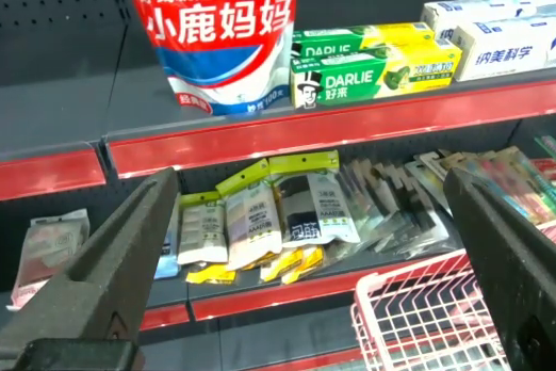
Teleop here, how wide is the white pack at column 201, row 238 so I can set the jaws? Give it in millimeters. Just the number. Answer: 82
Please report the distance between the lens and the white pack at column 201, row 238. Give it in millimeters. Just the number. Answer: 679
